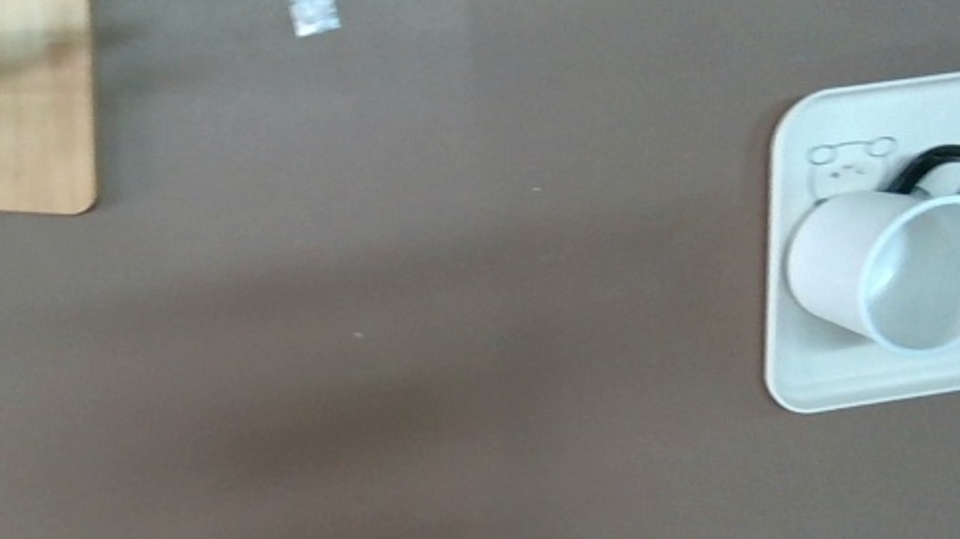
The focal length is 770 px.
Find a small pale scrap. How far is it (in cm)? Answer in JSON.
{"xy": [314, 6], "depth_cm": 44.3}
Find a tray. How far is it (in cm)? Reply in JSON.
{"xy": [798, 375], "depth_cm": 54.1}
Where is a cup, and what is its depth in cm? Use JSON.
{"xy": [907, 268], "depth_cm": 52.0}
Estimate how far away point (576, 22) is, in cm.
46.0
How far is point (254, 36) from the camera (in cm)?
44.5
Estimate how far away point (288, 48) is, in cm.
44.9
